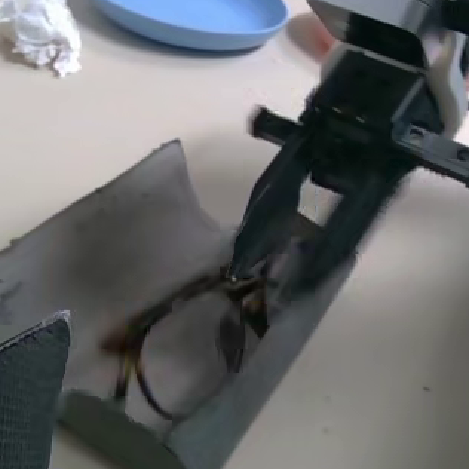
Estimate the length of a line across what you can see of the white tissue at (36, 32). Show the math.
Physical size ~ 4.6 cm
Edges: (12, 40), (73, 22)
Apparent size = sqrt((73 - 12)**2 + (40 - 22)**2) = 64 px
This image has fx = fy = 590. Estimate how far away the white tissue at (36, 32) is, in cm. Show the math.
Distance from the camera = focal length * physical size / apparent size = 590 * 4.6 / 64 = 42.4 cm
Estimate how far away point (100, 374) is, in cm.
23.5
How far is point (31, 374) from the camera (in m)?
0.09
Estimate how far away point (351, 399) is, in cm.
25.3
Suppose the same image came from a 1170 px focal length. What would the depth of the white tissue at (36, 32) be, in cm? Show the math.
Distance from the camera = focal length * physical size / apparent size = 1170 * 4.6 / 64 = 84.1 cm
